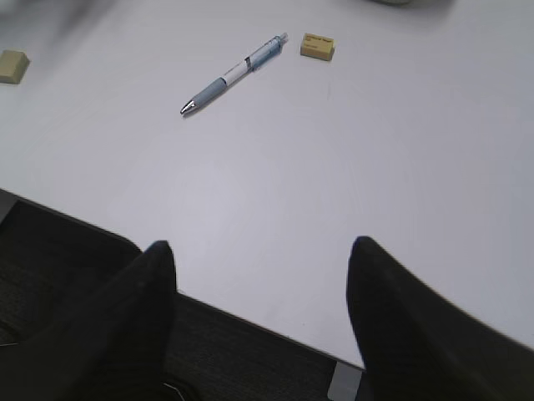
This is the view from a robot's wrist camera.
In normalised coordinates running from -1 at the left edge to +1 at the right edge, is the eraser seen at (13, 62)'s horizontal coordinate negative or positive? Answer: negative
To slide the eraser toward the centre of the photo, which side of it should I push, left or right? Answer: left
